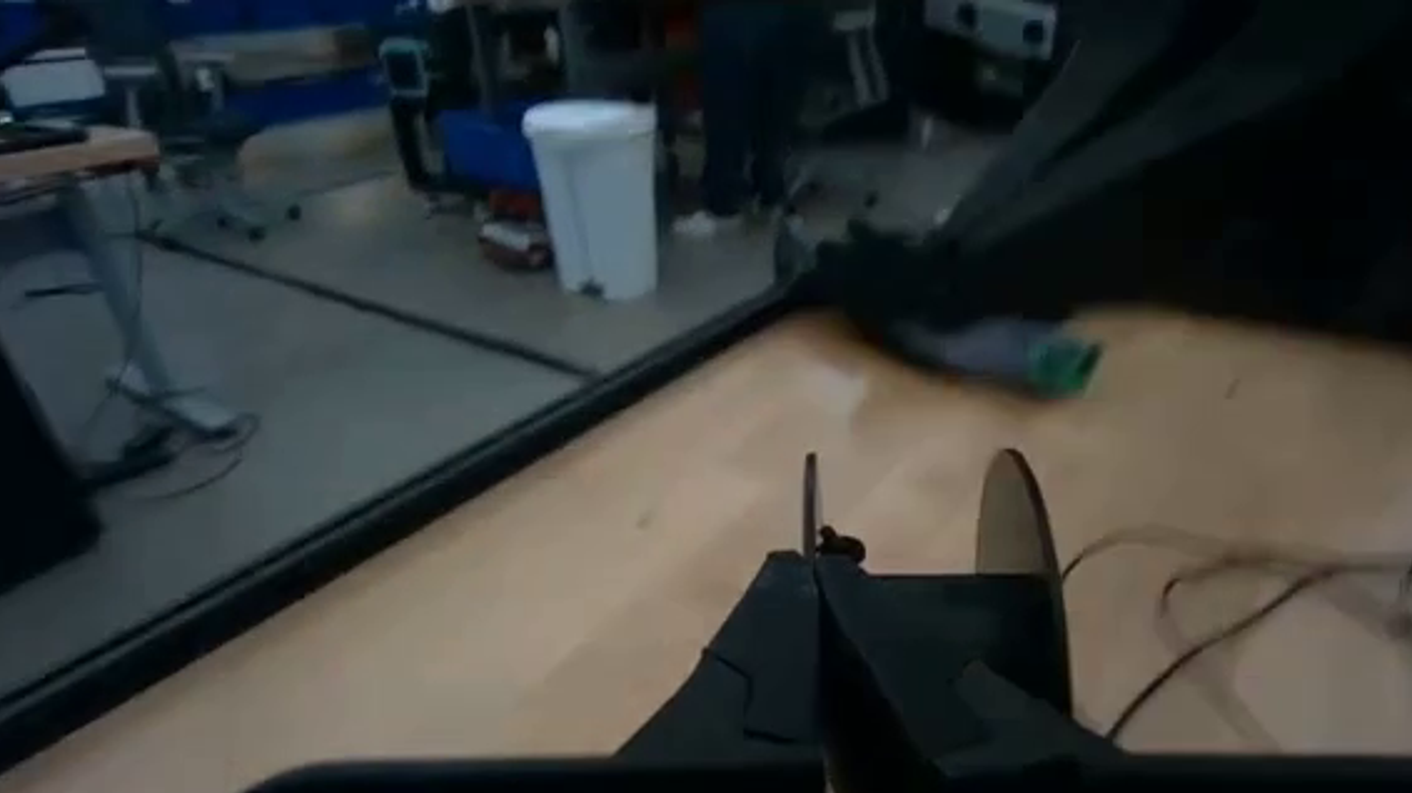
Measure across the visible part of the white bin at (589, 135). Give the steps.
Physical size ~ 36.2 cm
Edge pixels: (543, 201), (653, 199)
Apparent size = sqrt((653 - 543)**2 + (201 - 199)**2) = 110 px
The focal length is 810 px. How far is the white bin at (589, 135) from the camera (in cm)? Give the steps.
Depth = focal length * physical size / apparent size = 810 * 36.2 / 110 = 266.6 cm
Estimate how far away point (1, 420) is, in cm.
147.4
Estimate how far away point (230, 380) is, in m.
2.37
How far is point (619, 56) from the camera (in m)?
3.24
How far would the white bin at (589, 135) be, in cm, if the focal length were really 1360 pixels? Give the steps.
Depth = focal length * physical size / apparent size = 1360 * 36.2 / 110 = 447.6 cm
